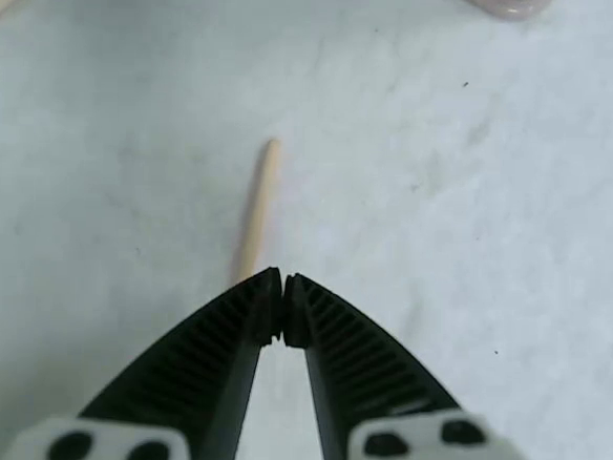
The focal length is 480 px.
Operator: What is the direct line distance between point (465, 446) and point (138, 28)? Give it in cm.
Robot: 18.8
Operator: Work out how far point (138, 28) is from the camera's viewpoint. Give it in cm.
Robot: 19.1
Operator: Now determine: point (465, 446) or point (606, 382), which is farther from the camera?
Robot: point (606, 382)
Operator: I need the actual distance from point (526, 182) to point (606, 382), not the on-screen one. Give it in cm.
Robot: 8.0
